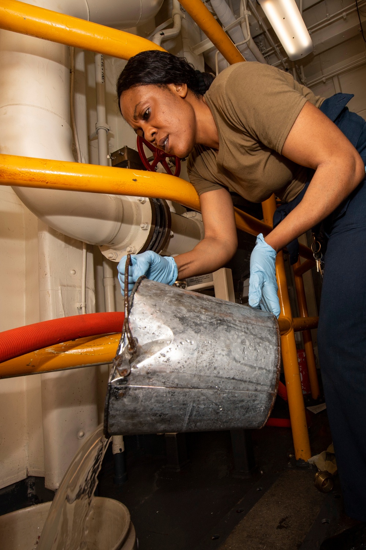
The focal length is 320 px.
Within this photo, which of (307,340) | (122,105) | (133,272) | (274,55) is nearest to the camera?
(133,272)

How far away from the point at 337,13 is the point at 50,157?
334 cm

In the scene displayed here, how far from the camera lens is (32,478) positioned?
1493mm

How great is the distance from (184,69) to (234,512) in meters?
1.58

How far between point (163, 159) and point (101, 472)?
174 centimetres

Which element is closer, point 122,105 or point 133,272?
point 133,272

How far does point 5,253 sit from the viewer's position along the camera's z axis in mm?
1589

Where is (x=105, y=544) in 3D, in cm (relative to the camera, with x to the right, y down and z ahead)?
(-26, 90, 107)

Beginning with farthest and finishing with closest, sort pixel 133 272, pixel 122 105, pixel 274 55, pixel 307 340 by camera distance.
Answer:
pixel 274 55 > pixel 307 340 > pixel 122 105 > pixel 133 272

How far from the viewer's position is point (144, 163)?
1.76 meters

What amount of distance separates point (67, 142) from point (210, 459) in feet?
5.65

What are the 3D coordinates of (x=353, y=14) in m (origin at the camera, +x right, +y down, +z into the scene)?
(1.64, -2.51, 3.08)

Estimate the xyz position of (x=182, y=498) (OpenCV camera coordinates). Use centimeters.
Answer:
(0, 96, 137)

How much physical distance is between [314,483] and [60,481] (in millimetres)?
1054

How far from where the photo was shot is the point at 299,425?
1454 mm

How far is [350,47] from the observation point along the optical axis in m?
3.42

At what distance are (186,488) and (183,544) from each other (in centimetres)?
37

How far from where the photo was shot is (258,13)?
3018 millimetres

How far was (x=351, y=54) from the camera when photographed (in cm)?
345

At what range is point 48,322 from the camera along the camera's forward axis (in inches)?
26.3

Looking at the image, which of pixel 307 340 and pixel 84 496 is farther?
pixel 307 340

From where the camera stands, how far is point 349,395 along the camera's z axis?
0.87 metres

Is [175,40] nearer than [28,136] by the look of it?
No
